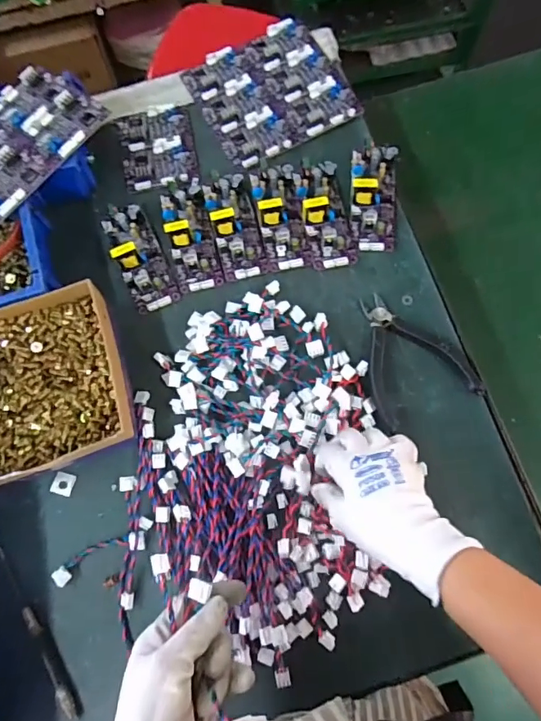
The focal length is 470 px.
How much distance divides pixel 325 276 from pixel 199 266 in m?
0.150

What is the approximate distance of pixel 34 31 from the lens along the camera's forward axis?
1.427m

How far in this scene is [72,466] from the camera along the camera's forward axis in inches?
20.13

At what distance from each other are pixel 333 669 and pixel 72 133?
628 millimetres

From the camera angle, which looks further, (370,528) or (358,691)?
(358,691)

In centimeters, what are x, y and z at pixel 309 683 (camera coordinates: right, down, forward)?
(3.6, 29.9, 43.7)

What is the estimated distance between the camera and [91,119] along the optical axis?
0.551m

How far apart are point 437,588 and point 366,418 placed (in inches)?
7.63

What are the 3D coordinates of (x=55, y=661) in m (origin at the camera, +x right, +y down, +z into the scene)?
(-0.206, 0.288, 0.453)

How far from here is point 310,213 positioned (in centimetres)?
57.2

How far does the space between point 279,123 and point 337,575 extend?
54.7 cm

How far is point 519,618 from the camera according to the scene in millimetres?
315

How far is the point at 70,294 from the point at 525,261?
0.575 meters

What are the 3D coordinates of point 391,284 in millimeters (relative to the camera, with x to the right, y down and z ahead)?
(143, -89, 559)

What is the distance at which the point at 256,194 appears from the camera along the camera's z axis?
22.95 inches

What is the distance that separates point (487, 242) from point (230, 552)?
1.704 feet

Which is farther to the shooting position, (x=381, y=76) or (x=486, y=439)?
(x=381, y=76)

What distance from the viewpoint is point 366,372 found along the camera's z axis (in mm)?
516

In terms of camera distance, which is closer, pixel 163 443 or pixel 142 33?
pixel 163 443

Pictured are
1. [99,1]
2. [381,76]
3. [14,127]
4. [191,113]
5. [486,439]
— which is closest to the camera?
[486,439]

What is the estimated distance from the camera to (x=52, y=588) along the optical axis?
18.66 inches

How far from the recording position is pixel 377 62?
1600 millimetres

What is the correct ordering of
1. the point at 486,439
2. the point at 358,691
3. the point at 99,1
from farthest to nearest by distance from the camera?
the point at 99,1 → the point at 486,439 → the point at 358,691
